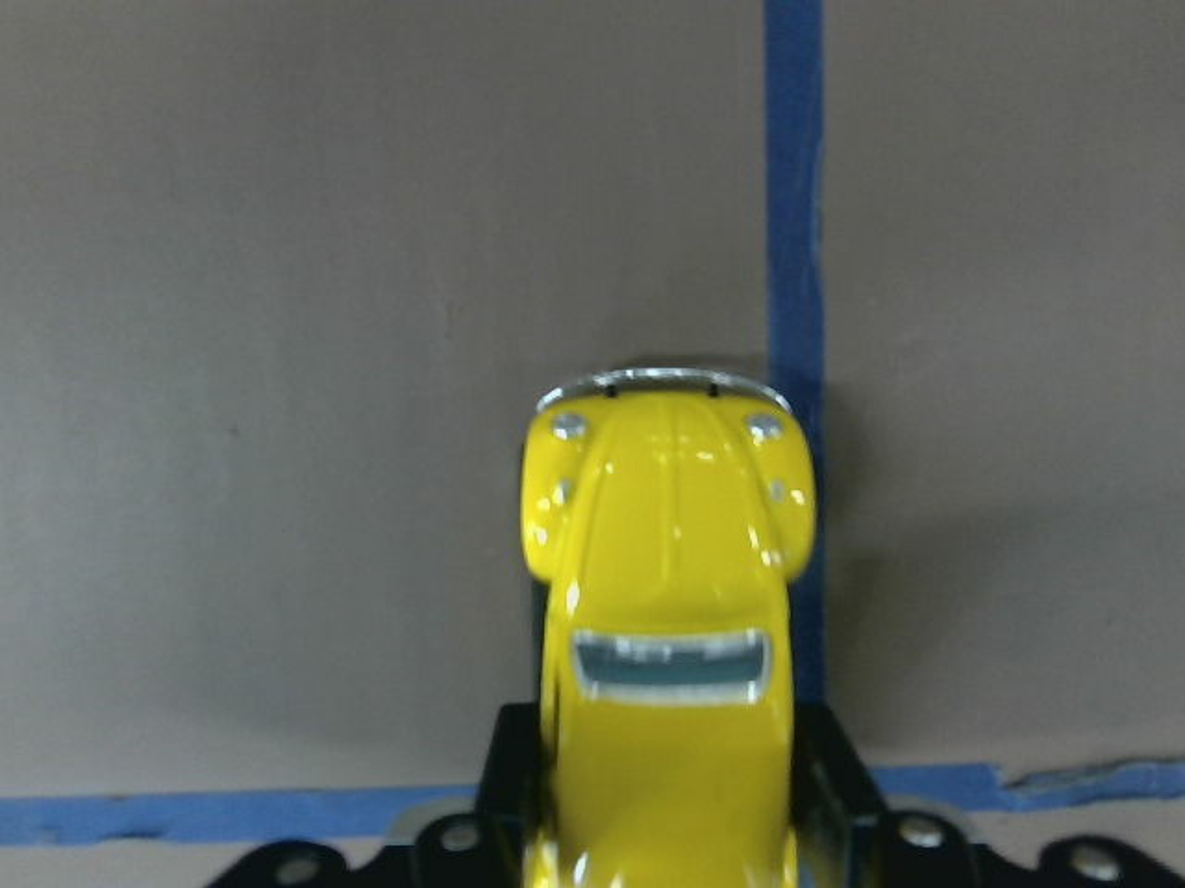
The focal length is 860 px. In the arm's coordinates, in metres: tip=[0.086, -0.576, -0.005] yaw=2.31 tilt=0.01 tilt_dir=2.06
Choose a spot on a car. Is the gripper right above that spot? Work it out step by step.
Car: at (669, 476)
Going straight down, the gripper lands at: (662, 744)
Error right in the image ≈ 0.000 m
Error up in the image ≈ 0.056 m
Image right, in the arm's axes = (cos(yaw), sin(yaw)) = (cos(2.31), sin(2.31)) = (-0.674, 0.739)
Image up, in the arm's axes = (-sin(yaw), cos(yaw)) = (-0.739, -0.674)
Move = error right × image right + error up × image up = 0.000 × (-0.674, 0.739) + 0.056 × (-0.739, -0.674) = (-0.041, -0.038) m
New position = tip + move = (0.086, -0.576) + (-0.041, -0.038) = (0.045, -0.614) m
Distance to move = √((-0.041)² + (-0.038)²) = 0.056 m
Lined up (within 0.02 m)? 0.056 ≥ 0.02, so no
